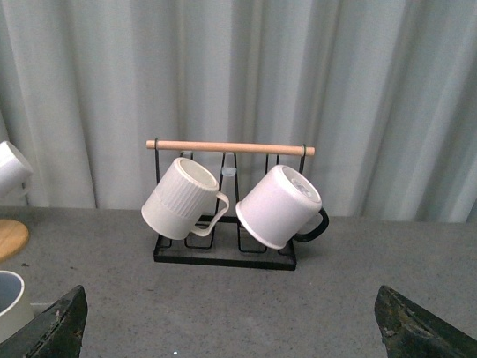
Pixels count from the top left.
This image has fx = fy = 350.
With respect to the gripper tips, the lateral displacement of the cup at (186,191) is 22 mm left.
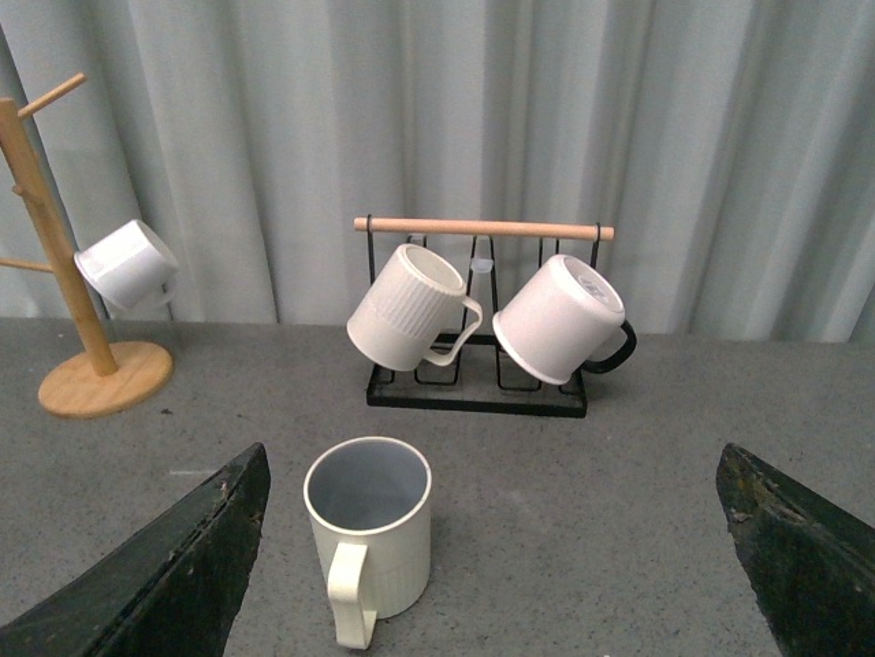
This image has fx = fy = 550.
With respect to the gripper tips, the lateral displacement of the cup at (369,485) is 60 mm left.
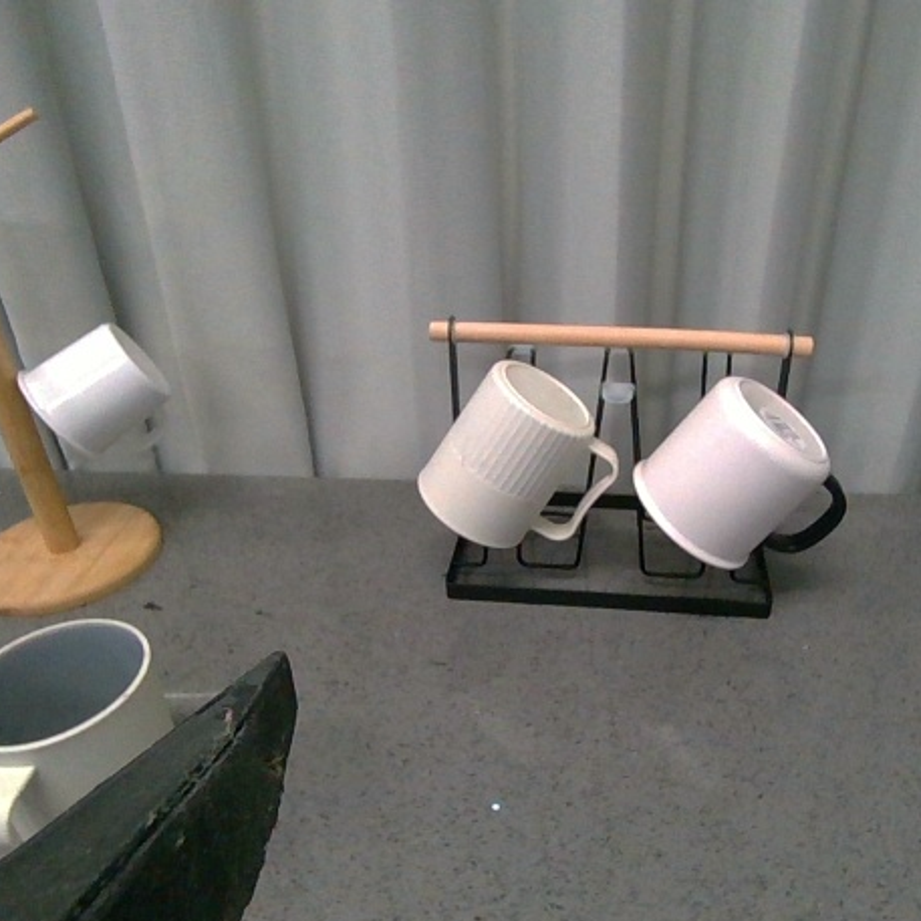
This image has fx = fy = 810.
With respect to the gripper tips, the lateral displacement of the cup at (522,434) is 22 mm left.
